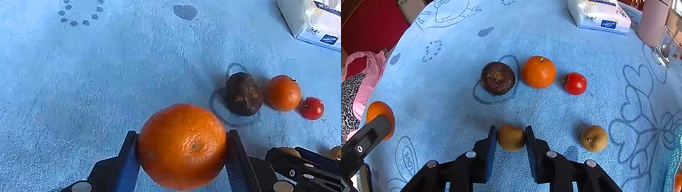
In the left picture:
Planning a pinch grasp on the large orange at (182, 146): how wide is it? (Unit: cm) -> 3.8cm
